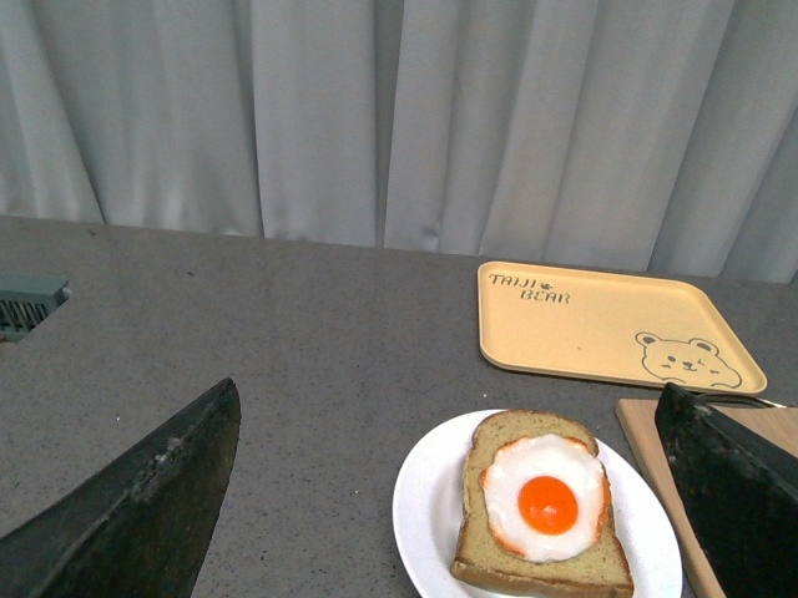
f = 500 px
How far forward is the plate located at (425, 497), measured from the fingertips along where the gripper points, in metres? 0.169 m
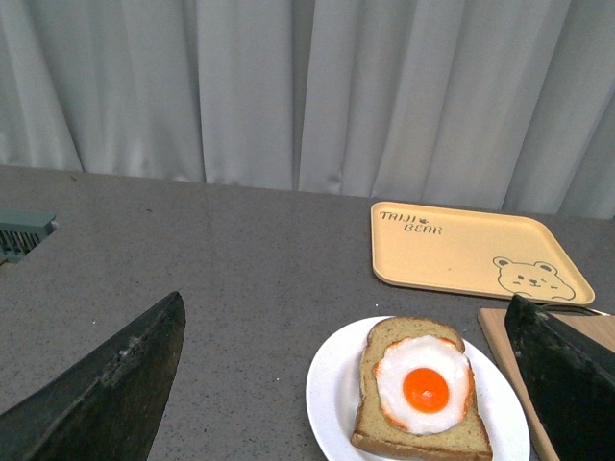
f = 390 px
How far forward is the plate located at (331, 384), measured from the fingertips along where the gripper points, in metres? 0.167 m
